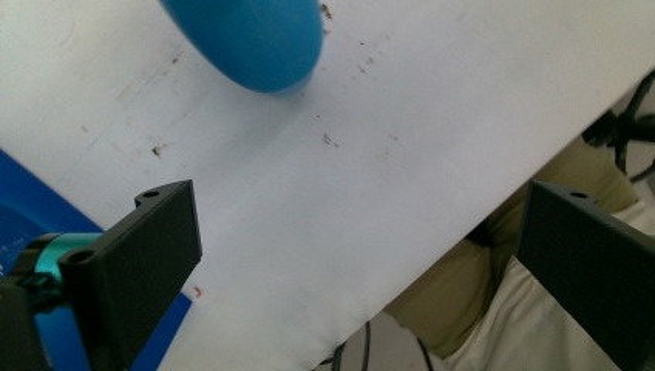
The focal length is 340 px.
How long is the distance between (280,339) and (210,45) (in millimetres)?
302

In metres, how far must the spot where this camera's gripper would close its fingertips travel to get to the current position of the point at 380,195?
0.202

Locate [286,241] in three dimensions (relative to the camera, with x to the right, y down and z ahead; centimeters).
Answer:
(-3.8, 5.2, 31.3)

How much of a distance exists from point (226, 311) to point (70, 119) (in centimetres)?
21.5

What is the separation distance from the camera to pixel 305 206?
306mm

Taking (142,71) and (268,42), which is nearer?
(268,42)

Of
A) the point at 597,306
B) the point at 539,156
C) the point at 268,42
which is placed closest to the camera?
the point at 597,306

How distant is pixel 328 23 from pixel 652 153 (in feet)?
3.864

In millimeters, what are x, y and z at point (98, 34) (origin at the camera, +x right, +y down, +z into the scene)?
(-177, -116, 256)

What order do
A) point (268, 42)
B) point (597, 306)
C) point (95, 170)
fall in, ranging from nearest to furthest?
point (597, 306) < point (268, 42) < point (95, 170)

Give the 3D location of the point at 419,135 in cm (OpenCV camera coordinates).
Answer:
(8.1, -4.5, 29.7)

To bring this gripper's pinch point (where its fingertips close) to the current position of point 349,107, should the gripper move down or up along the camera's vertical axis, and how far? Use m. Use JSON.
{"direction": "up", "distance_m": 0.069}

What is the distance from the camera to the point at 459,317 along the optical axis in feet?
1.595

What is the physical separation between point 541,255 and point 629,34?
0.322 m

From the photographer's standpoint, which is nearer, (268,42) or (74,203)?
(268,42)

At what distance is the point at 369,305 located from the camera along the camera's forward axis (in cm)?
33.8

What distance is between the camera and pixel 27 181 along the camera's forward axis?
267mm

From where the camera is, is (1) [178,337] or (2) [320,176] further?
(1) [178,337]

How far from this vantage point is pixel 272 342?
0.339 metres

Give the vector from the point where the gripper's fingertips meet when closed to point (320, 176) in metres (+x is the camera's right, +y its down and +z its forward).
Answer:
(-0.016, -0.010, 0.188)

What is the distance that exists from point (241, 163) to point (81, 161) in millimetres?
133

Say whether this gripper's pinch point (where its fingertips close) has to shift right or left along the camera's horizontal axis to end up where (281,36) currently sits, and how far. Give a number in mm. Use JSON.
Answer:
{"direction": "left", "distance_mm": 26}

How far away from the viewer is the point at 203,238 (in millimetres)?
305

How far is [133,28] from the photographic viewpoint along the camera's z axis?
0.257 m

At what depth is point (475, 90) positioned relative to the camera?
0.290 meters

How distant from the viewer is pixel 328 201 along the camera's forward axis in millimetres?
306

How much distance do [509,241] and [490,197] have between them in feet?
0.793
